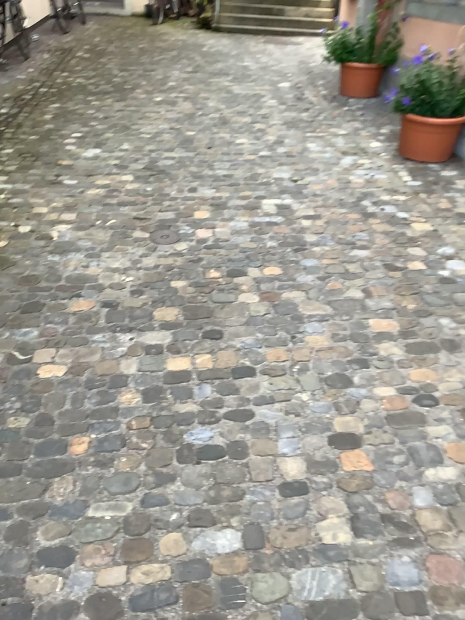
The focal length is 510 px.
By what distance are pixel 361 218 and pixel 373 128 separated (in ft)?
6.46

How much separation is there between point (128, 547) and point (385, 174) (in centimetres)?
330

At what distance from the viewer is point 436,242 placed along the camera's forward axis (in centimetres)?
304

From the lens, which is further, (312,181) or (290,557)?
(312,181)

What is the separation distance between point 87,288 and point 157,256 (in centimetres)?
45

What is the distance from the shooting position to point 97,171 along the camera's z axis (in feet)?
12.5

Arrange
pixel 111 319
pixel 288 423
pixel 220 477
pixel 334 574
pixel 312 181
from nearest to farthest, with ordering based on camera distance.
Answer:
pixel 334 574 < pixel 220 477 < pixel 288 423 < pixel 111 319 < pixel 312 181

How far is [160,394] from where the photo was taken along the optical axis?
78.7 inches

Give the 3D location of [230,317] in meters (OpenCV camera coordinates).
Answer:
(-0.01, 0.07, 2.41)

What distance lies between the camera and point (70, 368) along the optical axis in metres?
2.11

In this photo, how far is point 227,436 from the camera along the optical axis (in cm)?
185

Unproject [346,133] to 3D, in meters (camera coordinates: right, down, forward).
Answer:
(1.06, -1.57, 4.68)

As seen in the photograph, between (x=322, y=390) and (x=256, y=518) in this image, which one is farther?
(x=322, y=390)

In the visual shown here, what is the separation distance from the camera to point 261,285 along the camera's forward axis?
2627mm

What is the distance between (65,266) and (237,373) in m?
1.22

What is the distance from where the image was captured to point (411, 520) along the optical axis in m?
1.58

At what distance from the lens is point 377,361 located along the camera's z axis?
2176mm

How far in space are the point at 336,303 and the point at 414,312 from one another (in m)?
0.37

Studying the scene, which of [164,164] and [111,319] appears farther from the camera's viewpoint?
[164,164]

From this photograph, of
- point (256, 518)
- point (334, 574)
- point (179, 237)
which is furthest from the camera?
point (179, 237)

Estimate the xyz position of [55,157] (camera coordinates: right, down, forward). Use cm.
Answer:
(-140, -116, 405)

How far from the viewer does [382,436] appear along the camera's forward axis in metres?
1.85

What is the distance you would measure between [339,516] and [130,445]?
74cm
